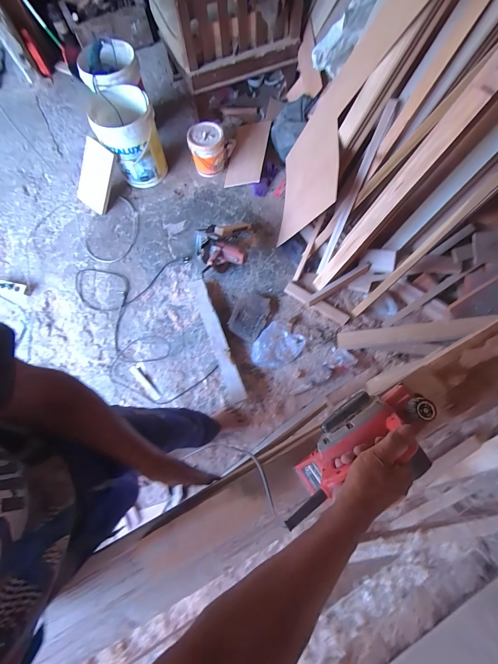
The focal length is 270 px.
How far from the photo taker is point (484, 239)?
3.443ft

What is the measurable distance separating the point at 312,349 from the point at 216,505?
36.11 inches

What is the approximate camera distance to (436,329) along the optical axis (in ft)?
3.641

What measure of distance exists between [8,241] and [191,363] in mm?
1268

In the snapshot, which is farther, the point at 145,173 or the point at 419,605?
the point at 145,173

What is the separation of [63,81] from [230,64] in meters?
1.171

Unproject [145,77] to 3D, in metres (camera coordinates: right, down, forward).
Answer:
(-0.663, -1.624, 1.742)

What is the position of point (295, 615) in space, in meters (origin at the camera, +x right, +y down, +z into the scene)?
(0.043, 0.262, 0.252)

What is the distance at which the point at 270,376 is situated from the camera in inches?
50.36

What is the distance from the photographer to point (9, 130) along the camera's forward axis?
1723 mm

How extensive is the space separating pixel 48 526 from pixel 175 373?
0.997 m

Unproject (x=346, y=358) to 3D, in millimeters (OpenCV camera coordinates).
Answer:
(451, 121, 1267)

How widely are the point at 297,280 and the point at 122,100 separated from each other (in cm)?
124.1

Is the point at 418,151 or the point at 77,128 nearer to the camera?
the point at 418,151

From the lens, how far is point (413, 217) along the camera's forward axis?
1.193m

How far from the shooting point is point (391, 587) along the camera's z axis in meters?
0.553

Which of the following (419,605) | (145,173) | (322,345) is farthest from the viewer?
(145,173)

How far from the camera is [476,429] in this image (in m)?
0.638

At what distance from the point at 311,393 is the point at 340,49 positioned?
63.22 inches

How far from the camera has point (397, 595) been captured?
54.5 centimetres

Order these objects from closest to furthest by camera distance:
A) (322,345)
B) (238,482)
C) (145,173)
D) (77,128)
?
(238,482) < (322,345) < (145,173) < (77,128)

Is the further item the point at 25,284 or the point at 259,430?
the point at 25,284

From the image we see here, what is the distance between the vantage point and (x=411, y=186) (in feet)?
3.207
